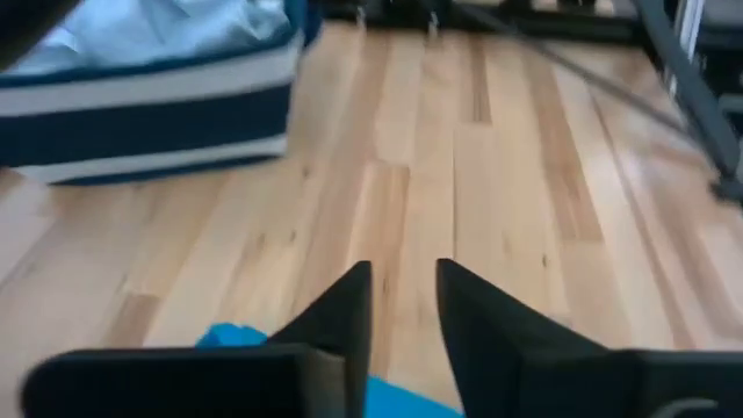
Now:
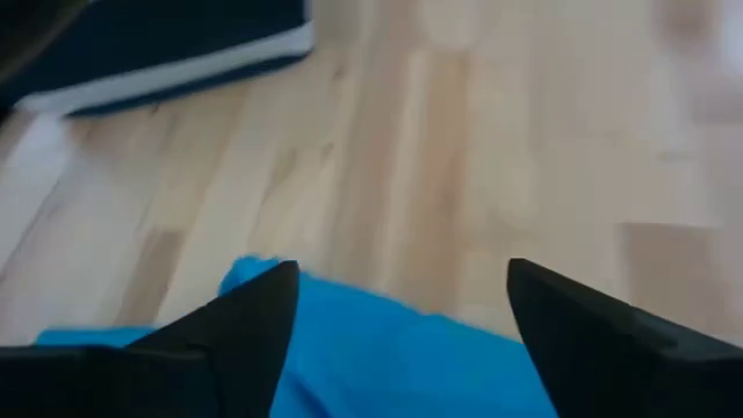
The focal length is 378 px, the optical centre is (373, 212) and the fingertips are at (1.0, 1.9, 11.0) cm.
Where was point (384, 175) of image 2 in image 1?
[337, 262]
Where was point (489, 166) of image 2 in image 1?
[419, 261]
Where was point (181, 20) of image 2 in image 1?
[183, 125]
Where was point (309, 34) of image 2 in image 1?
[285, 140]
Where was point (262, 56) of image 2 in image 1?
[243, 153]
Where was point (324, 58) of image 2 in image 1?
[295, 159]
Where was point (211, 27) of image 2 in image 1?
[207, 131]
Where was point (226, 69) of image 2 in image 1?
[210, 161]
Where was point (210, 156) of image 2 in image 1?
[188, 232]
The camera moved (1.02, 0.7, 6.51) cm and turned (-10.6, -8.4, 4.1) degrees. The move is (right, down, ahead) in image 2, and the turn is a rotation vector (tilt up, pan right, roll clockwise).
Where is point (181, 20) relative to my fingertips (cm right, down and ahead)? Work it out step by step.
Match in image 1: (183, 125)
Lens distortion: small
Without the rotation = (183, 125) rotated by (10.6, 8.4, -4.1) degrees = (232, 67)
Shift in x = 232 - 181 = 51 px
Pixels from centre = 232 - 373 = -141 px
Depth = (focal length × move right - pixels from centre × move ahead) / shift = (378 × 1.02 - (-141) × 6.51) / 51 = (385.56 - (-917.91)) / 51 = 1303.47 / 51 = 25.6 cm
Right of the camera ≈ -13.2 cm
Down from the camera ≈ -13.3 cm
From the fingertips = (right, down, depth) - fingertips = (-13.2, -13.3, 25.6) - (1.0, 1.9, 11.0) = (-14.2, -15.2, 14.6) cm
If I closed now, would that point be between the fingertips? no
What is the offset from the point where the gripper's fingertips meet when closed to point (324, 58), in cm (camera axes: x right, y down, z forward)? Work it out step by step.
Match in image 1: (295, 159)
Lens distortion: small
Without the rotation = (295, 159) rotated by (10.6, 8.4, -4.1) degrees = (343, 91)
Shift in y = 91 - 58 = 33 px
Pixels from centre = 91 - 212 = -121 px
Depth = (focal length × move down - pixels from centre × move ahead) / shift = (378 × 0.7 - (-121) × 6.51) / 33 = (264.6 - (-787.71)) / 33 = 1052.31 / 33 = 31.9 cm
Right of the camera ≈ -4.2 cm
Down from the camera ≈ -13.1 cm
From the fingertips = (right, down, depth) - fingertips = (-4.2, -13.1, 31.9) - (1.0, 1.9, 11.0) = (-5.2, -15.0, 20.9) cm
If I closed now, would that point be between the fingertips? no
